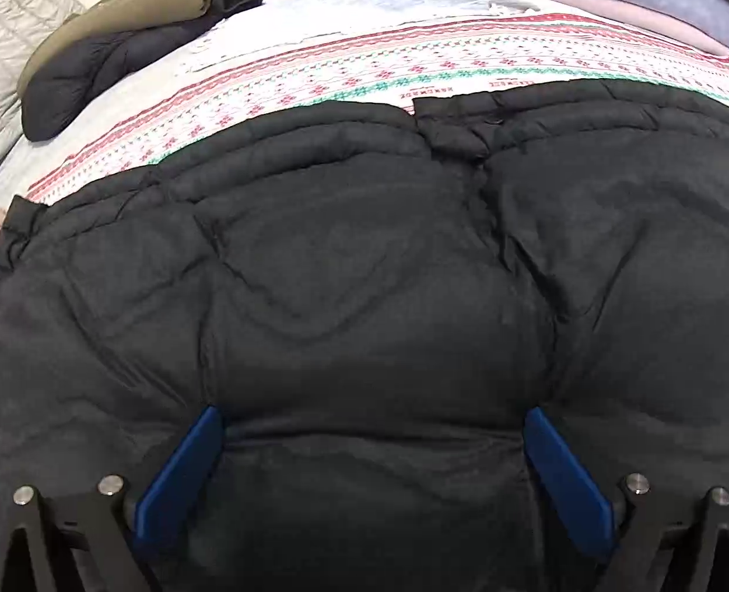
1. The puffy jacket at (385, 303) or the spot at (442, 564): which one is nearer the camera?
the spot at (442, 564)
2. The spot at (399, 410) or the patterned bedspread at (362, 81), farther from camera?
the patterned bedspread at (362, 81)
3. Tell me whether the spot at (389, 191) is closer to the camera than the spot at (468, 62). (Y/N)
Y
4. Report the depth difference of the spot at (172, 52) with respect to the spot at (316, 363). No need to be exact.
32 cm
